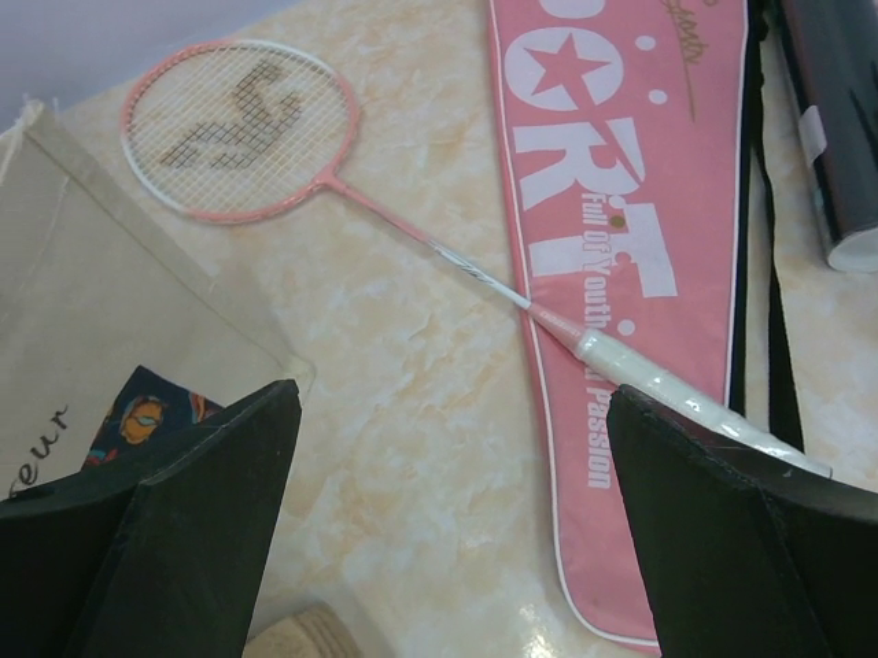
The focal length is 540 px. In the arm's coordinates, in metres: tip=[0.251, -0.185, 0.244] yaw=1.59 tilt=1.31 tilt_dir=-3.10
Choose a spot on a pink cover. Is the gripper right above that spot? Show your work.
Pink cover: pixel (618, 92)
Going straight down, the gripper lands at: (479, 502)
Gap right in the picture ≈ 0.126 m
Gap up in the picture ≈ 0.334 m
Picture right, in the arm's axes = (cos(yaw), sin(yaw)) = (cos(1.59), sin(1.59)) = (-0.019, 1.000)
Picture up, in the arm's axes = (-sin(yaw), cos(yaw)) = (-1.000, -0.019)
Move = gap right × picture right + gap up × picture up = 0.126 × (-0.019, 1.000) + 0.334 × (-1.000, -0.019) = (-0.336, 0.120) m
Goal = tip + move = (0.251, -0.185) + (-0.336, 0.120) = (-0.085, -0.065) m
Distance to move = √((-0.336)² + 0.120²) = 0.357 m
Lined up (within 0.02 m)? 0.357 ≥ 0.02, so no
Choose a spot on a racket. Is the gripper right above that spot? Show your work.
Racket: pixel (239, 129)
Going straight down, the gripper lands at: (479, 502)
Gap right in the picture ≈ -0.217 m
Gap up in the picture ≈ 0.330 m
Picture right, in the arm's axes = (cos(yaw), sin(yaw)) = (cos(1.59), sin(1.59)) = (-0.019, 1.000)
Picture up, in the arm's axes = (-sin(yaw), cos(yaw)) = (-1.000, -0.019)
Move = gap right × picture right + gap up × picture up = -0.217 × (-0.019, 1.000) + 0.330 × (-1.000, -0.019) = (-0.326, -0.223) m
Goal = tip + move = (0.251, -0.185) + (-0.326, -0.223) = (-0.075, -0.408) m
Distance to move = √((-0.326)² + (-0.223)²) = 0.395 m
Lined up (within 0.02 m)? 0.395 ≥ 0.02, so no
